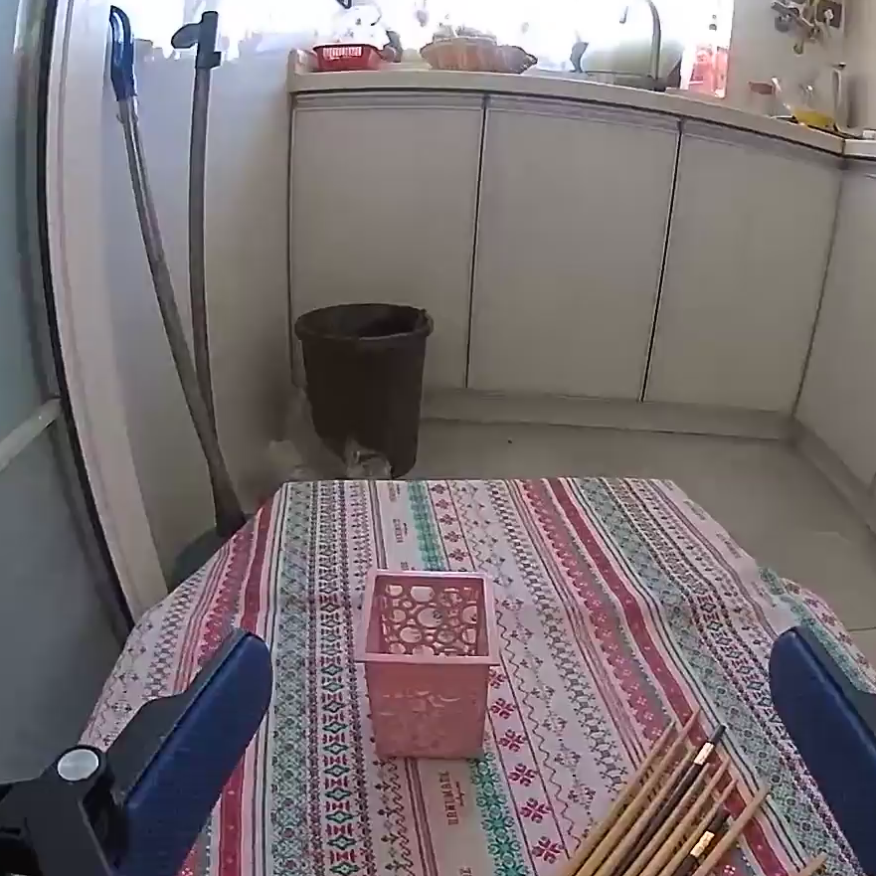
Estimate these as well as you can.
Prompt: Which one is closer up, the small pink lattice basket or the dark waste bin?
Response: The small pink lattice basket

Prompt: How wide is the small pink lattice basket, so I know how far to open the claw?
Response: 6.9 centimeters

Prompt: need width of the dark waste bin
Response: 21.5 centimeters

